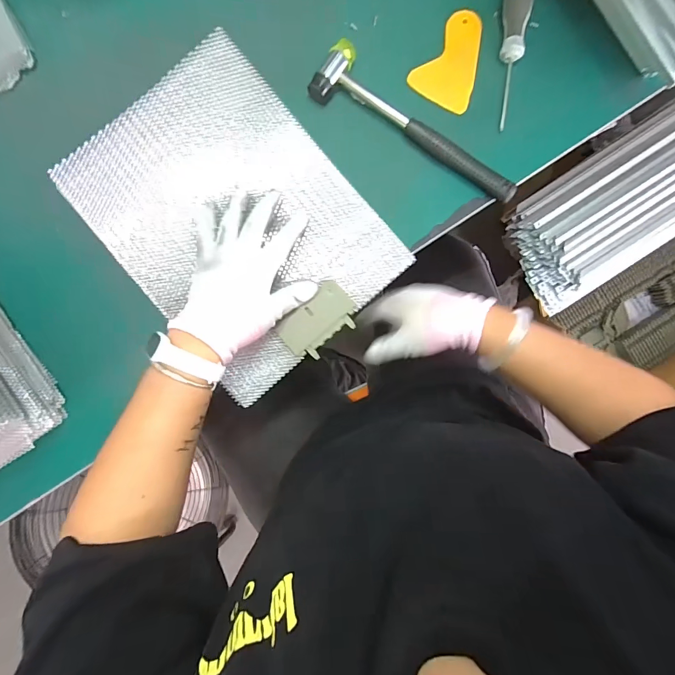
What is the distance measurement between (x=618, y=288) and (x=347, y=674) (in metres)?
0.93

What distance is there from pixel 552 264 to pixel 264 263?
1.394ft

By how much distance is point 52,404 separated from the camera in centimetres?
40.5

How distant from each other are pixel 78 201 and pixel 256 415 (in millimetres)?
347

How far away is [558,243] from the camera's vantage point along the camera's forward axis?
52.2 cm

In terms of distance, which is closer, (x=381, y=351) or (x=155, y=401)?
(x=155, y=401)

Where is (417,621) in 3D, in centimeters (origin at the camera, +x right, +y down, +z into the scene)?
(4.5, 15.8, 20.3)

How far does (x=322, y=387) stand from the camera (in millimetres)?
562

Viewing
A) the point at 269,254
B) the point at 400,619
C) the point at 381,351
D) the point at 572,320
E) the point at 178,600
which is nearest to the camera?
the point at 400,619

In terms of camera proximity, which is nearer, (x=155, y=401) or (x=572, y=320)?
(x=155, y=401)

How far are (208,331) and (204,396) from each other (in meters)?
0.06

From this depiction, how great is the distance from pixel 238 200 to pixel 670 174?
1.980ft

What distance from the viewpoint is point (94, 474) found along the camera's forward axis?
308 mm

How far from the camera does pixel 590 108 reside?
1.374ft

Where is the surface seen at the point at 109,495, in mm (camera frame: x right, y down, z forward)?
(-186, 129, 297)

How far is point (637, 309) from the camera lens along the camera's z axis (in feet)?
2.83

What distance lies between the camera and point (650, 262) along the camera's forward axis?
2.643 feet

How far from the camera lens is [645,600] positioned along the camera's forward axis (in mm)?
170

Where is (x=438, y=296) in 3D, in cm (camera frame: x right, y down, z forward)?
(11.4, -4.6, 41.0)

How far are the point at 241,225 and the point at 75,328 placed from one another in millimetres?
325

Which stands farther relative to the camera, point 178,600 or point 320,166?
point 320,166

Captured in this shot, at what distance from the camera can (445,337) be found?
1.261 ft

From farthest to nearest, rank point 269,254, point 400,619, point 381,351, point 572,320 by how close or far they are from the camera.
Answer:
point 572,320 > point 381,351 > point 269,254 > point 400,619
